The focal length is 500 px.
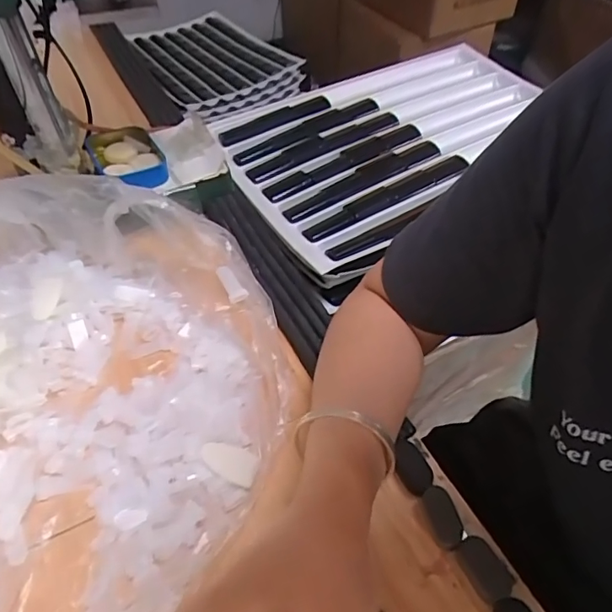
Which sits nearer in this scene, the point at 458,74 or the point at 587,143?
the point at 587,143

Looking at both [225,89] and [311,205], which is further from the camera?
[225,89]

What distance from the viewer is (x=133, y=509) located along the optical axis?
344mm

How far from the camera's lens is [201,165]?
582 mm

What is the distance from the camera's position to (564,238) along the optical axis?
246mm

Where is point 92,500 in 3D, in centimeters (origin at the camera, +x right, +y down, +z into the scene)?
(-15.1, 13.8, 35.5)

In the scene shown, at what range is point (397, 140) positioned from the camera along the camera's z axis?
0.714m

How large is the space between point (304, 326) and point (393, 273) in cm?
11.4

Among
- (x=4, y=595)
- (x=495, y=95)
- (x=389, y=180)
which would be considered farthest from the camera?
(x=495, y=95)

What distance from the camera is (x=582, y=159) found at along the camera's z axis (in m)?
0.237

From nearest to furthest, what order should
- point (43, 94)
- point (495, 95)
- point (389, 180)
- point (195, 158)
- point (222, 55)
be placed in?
1. point (43, 94)
2. point (195, 158)
3. point (389, 180)
4. point (495, 95)
5. point (222, 55)

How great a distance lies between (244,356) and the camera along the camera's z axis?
420 millimetres

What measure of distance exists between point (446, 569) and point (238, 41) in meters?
1.243

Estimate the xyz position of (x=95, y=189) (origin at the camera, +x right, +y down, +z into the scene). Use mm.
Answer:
(-182, -101, 433)

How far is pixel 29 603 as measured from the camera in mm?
316

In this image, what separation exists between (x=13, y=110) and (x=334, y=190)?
1.166 feet

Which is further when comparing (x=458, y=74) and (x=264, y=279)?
(x=458, y=74)

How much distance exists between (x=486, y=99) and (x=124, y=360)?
0.707 metres

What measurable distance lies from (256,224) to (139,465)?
0.285 meters

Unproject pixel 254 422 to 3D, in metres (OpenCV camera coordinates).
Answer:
(-0.040, 0.090, 0.386)

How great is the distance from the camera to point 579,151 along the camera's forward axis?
237 millimetres

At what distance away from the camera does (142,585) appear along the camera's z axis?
314 mm

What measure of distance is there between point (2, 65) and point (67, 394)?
291 mm
